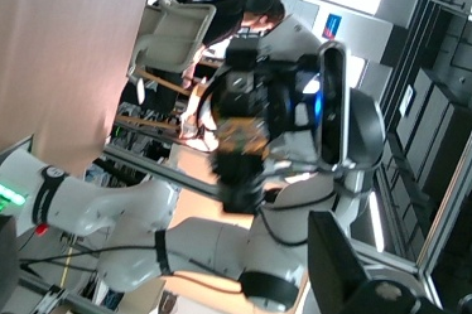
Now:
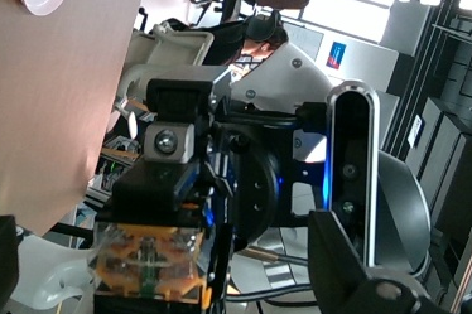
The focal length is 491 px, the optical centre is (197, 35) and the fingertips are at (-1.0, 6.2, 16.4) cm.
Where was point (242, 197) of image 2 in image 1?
[269, 113]
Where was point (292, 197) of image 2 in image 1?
[295, 114]
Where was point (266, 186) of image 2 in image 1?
[282, 105]
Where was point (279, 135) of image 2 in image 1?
[288, 75]
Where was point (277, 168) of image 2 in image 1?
[288, 95]
